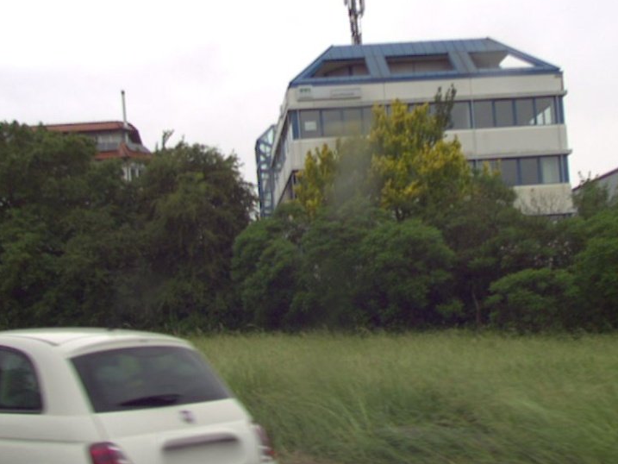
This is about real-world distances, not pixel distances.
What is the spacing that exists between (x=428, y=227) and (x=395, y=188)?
5.04 meters

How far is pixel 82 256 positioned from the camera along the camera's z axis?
3524cm

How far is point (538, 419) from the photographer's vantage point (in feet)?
22.4

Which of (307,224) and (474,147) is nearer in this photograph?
(307,224)

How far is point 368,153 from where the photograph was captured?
3735 centimetres

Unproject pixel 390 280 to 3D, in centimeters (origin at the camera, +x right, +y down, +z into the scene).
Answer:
(277, 161, 2919)

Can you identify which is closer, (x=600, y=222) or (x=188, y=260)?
(x=600, y=222)

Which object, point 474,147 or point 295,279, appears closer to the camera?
point 295,279

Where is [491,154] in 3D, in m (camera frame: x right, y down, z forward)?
(9.96, -4.02, 48.09)

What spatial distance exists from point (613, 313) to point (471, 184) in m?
7.52

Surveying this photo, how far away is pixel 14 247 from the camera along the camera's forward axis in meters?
37.0

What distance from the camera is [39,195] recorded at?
42.3 m

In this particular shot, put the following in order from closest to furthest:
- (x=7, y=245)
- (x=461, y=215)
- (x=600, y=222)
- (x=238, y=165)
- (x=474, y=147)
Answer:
(x=600, y=222), (x=461, y=215), (x=7, y=245), (x=238, y=165), (x=474, y=147)

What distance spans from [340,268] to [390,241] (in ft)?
6.82

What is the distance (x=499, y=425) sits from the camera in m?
7.06

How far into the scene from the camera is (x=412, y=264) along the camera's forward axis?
2957 cm

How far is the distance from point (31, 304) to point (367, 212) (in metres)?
15.3

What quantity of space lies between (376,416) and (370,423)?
5 cm

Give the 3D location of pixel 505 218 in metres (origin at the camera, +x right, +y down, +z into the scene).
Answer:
(7.41, -0.44, 33.08)

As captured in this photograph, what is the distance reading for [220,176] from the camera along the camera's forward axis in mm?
38673

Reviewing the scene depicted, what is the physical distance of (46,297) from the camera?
119 feet

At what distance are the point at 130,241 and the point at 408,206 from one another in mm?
11349

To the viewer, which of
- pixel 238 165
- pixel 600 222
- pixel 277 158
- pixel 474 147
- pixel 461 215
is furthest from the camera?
pixel 277 158
